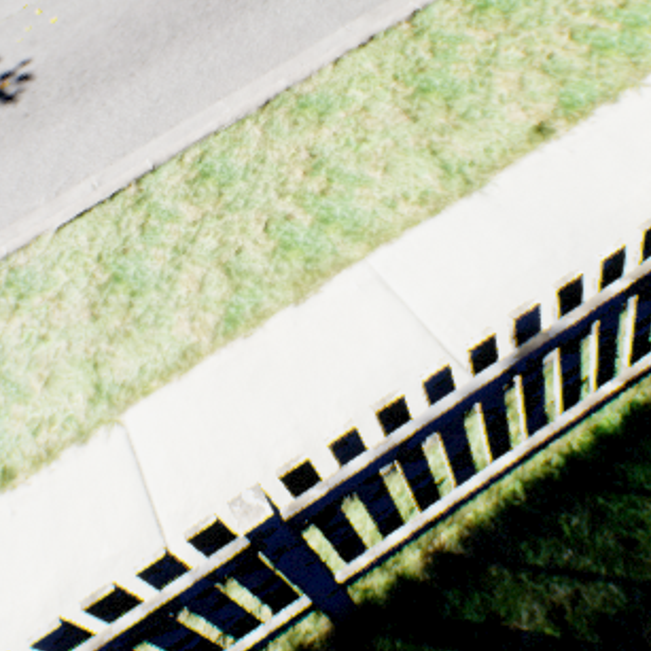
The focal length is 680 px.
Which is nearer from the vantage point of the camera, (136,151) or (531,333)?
(531,333)

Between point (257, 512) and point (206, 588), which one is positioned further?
point (206, 588)

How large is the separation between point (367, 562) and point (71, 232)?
134 inches

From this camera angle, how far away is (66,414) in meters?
4.24

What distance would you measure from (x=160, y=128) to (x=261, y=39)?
137cm

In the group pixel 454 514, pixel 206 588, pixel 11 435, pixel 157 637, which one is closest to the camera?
pixel 206 588

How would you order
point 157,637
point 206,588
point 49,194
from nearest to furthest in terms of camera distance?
point 206,588, point 157,637, point 49,194

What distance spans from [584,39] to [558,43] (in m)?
0.17

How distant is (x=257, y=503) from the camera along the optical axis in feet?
7.76

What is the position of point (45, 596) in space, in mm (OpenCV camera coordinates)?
(-1460, 1361, 3683)

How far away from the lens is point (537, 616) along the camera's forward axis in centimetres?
324

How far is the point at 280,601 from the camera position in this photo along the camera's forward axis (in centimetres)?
312

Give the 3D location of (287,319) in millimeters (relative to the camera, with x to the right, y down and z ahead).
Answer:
(-250, -65, 4218)

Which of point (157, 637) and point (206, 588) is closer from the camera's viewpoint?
point (206, 588)

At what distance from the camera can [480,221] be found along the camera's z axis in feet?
13.9

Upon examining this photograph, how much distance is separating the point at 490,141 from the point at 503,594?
2.73 metres

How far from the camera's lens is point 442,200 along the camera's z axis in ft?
14.4

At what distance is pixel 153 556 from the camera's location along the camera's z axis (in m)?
2.36

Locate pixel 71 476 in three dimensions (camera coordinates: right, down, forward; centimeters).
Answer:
(-148, 84, 401)

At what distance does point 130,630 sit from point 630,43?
15.4ft

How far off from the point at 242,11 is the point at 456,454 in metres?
5.29

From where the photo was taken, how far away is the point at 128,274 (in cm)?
474

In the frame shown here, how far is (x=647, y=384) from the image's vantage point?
11.9 ft
